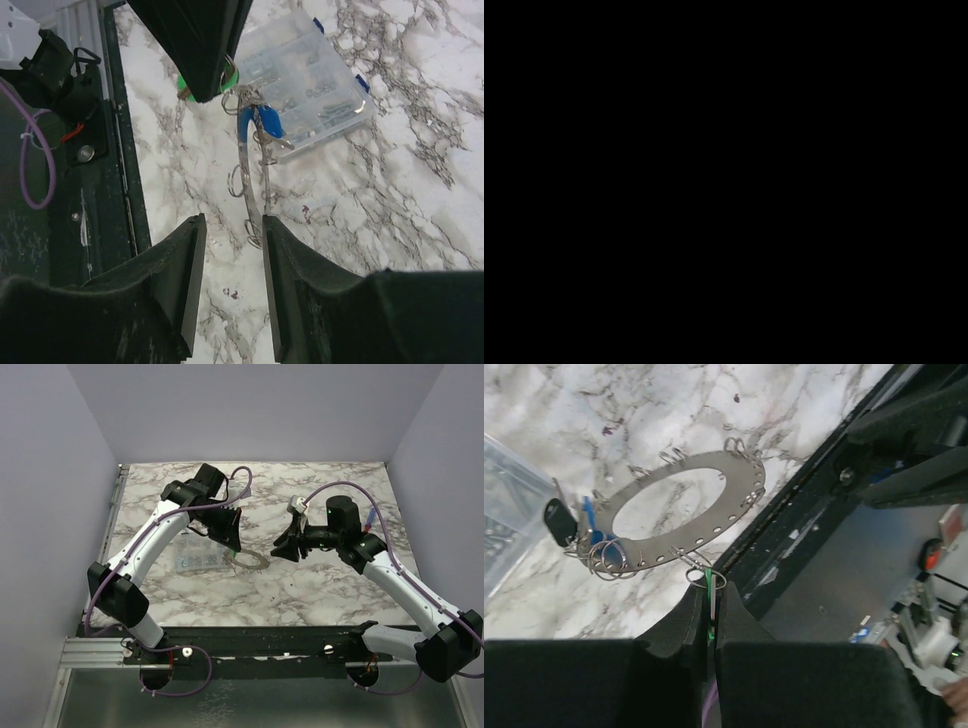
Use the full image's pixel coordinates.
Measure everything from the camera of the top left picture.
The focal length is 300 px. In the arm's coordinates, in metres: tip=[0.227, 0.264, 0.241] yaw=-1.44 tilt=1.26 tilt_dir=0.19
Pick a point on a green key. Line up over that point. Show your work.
Green key: pixel (232, 76)
Spot straight below the gripper: (274, 271)
Error right in the picture ~ -0.001 m
Error up in the picture ~ 0.093 m
Picture right, in the arm's axes = (cos(yaw), sin(yaw)) = (cos(-1.44), sin(-1.44)) = (0.130, -0.991)
Picture up, in the arm's axes = (-sin(yaw), cos(yaw)) = (0.991, 0.130)
Move = error right * picture right + error up * picture up = -0.001 * (0.130, -0.991) + 0.093 * (0.991, 0.130) = (0.092, 0.013) m
Target = tip + move = (0.227, 0.264) + (0.092, 0.013) = (0.319, 0.277) m
Length of the move = sqrt(0.092**2 + 0.013**2) = 0.093 m
Lined up to begin with (within 0.02 m)? 0.093 >= 0.02, so no
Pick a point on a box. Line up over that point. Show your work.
Box: pixel (302, 75)
Spot straight below the gripper: (274, 271)
Error right in the picture ~ 0.056 m
Error up in the picture ~ 0.271 m
Picture right, in the arm's axes = (cos(yaw), sin(yaw)) = (cos(-1.44), sin(-1.44)) = (0.130, -0.991)
Picture up, in the arm's axes = (-sin(yaw), cos(yaw)) = (0.991, 0.130)
Move = error right * picture right + error up * picture up = 0.056 * (0.130, -0.991) + 0.271 * (0.991, 0.130) = (0.276, -0.020) m
Target = tip + move = (0.227, 0.264) + (0.276, -0.020) = (0.503, 0.244) m
Length of the move = sqrt(0.276**2 + (-0.020)**2) = 0.277 m
Lined up to begin with (within 0.02 m)? 0.277 >= 0.02, so no
